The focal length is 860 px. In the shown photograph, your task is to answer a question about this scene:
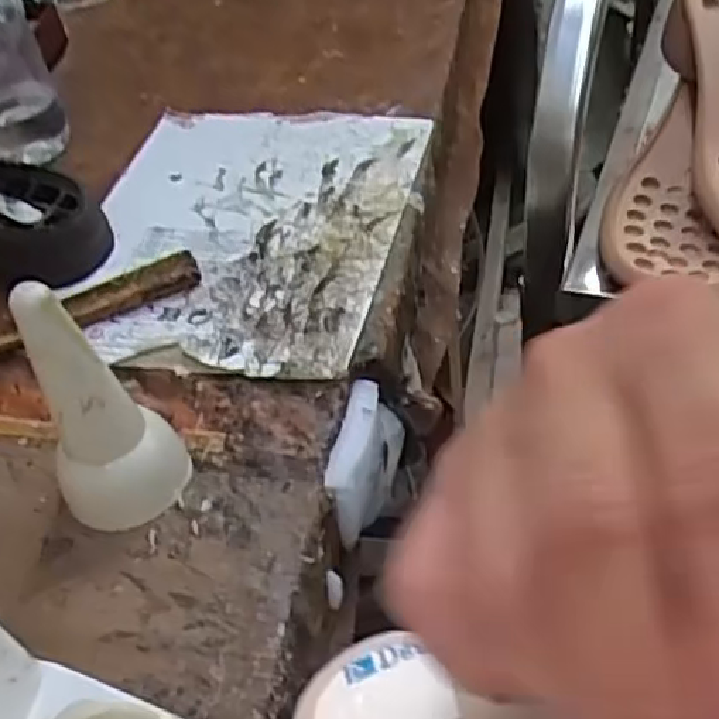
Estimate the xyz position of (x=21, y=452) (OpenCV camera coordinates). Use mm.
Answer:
(-203, 57, 522)

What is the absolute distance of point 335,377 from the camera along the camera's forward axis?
520 millimetres

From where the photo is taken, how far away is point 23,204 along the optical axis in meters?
0.630

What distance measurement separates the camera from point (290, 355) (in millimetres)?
535

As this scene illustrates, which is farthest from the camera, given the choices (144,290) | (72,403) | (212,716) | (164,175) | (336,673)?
(164,175)

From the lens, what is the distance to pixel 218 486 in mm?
482

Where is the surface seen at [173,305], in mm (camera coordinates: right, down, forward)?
(-125, -35, 588)

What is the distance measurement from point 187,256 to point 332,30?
0.373m

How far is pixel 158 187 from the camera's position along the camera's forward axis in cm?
70.6

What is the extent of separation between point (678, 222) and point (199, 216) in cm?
34.6

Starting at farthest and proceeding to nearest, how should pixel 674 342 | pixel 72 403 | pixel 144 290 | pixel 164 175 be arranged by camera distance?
pixel 164 175
pixel 144 290
pixel 72 403
pixel 674 342

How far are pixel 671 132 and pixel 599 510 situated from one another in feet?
1.619

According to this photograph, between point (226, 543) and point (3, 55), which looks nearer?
point (226, 543)

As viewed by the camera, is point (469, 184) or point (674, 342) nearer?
point (674, 342)

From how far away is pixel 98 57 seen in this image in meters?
0.901

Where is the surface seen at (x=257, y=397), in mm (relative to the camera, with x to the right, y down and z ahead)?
(-62, 24, 524)

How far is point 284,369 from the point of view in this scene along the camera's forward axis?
0.528 m

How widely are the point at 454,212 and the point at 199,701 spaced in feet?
1.718

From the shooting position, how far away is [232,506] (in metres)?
0.471

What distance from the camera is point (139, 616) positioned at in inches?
16.82

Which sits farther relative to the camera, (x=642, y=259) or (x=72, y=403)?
(x=642, y=259)

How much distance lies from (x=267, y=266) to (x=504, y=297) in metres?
1.019

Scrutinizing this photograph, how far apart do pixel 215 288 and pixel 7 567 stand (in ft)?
0.751
